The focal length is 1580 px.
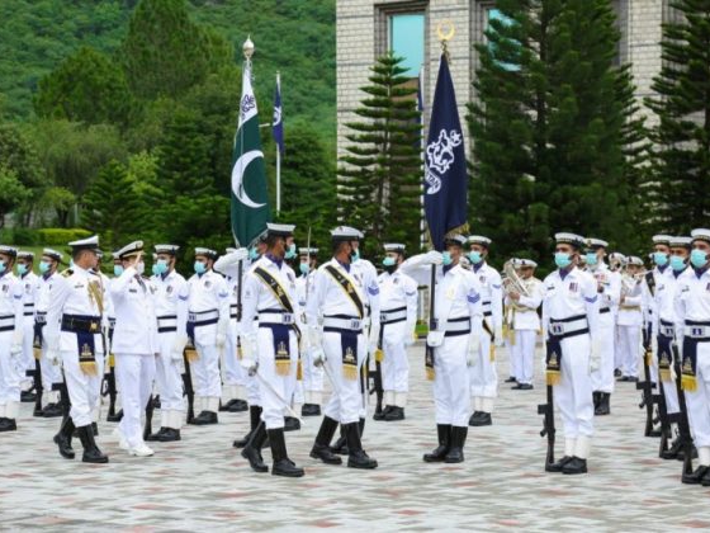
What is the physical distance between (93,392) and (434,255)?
133 inches

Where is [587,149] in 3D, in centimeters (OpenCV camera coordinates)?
(543, -274, 3679)

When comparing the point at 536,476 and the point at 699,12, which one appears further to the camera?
the point at 699,12

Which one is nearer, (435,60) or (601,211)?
(601,211)

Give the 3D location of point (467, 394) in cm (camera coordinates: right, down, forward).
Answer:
(100, 113, 1402)

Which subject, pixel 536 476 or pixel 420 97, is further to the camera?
pixel 420 97

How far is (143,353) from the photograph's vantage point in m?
14.5

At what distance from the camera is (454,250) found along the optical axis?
14.4 metres

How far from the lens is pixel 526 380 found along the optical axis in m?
21.9

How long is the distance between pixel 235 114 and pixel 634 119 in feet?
126

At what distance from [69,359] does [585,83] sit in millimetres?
24776

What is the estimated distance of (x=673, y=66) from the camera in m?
40.7

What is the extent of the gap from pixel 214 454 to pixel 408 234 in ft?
90.2

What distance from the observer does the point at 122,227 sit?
58.5m

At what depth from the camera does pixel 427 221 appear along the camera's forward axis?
1478 cm

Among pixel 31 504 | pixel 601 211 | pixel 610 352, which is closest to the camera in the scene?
pixel 31 504

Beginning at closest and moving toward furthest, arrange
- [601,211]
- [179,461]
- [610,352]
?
[179,461]
[610,352]
[601,211]

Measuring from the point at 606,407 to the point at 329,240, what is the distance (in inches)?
946

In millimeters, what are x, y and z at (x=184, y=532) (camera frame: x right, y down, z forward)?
(-1129, 1758, 10427)

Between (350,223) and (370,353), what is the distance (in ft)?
84.2

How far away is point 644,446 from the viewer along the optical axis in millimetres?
15171

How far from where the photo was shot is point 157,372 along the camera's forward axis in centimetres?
1607

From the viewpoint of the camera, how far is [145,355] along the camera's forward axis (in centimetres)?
1460
